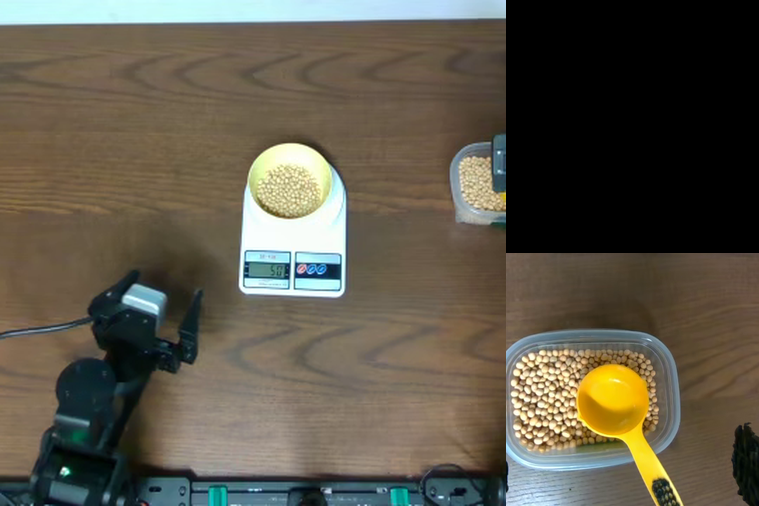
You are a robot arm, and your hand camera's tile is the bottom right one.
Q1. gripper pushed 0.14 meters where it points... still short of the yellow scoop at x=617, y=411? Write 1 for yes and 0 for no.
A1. 0

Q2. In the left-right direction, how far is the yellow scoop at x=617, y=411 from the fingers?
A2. 0.005 meters to the right.

